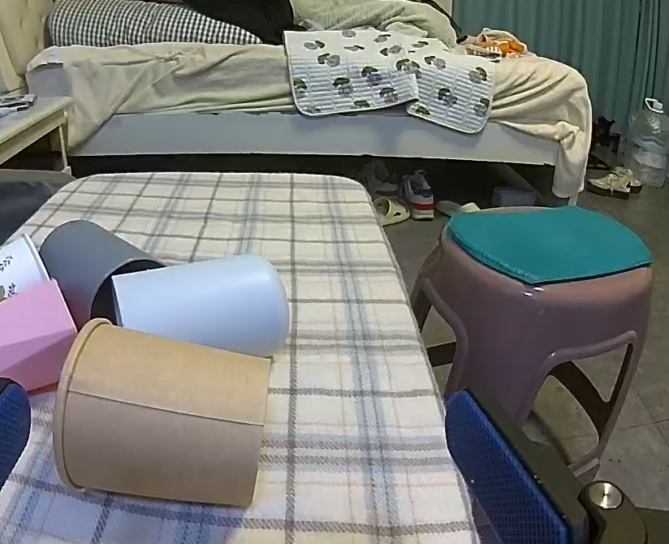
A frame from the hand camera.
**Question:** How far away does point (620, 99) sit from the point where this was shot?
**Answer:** around 313.5 cm

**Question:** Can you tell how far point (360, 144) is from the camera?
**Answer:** around 156.2 cm

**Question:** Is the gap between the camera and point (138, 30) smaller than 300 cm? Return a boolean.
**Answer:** true

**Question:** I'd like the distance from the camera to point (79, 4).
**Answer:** around 148.2 cm

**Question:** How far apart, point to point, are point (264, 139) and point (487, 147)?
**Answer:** around 74.5 cm

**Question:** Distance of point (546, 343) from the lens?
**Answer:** around 54.3 cm

